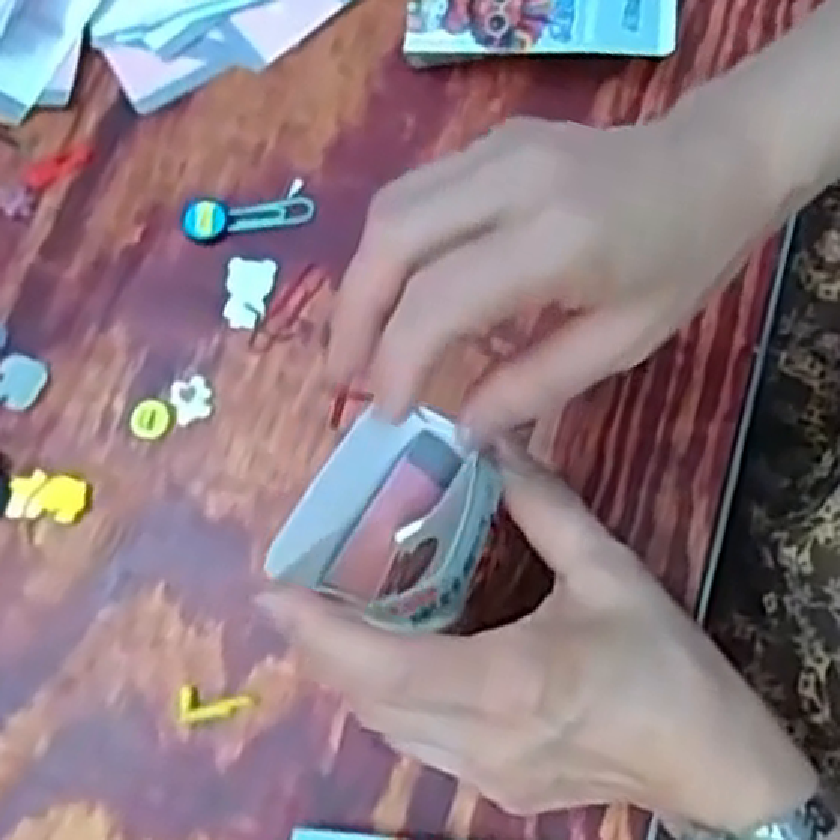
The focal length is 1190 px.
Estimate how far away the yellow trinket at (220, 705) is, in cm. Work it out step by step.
Edge pixels: (177, 698), (255, 705)
Real size ≈ 2.9 cm
Size in pixels = √((255 - 177)² + (705 - 698)²) = 78 px
Depth = focal length · real size / size in pixels = 1190 · 2.9 / 78 = 44.2 cm
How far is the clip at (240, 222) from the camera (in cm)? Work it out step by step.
Edge pixels: (180, 223), (315, 214)
Real size ≈ 5.9 cm
Size in pixels = √((315 - 180)² + (223 - 214)²) = 135 px
Depth = focal length · real size / size in pixels = 1190 · 5.9 / 135 = 52.0 cm
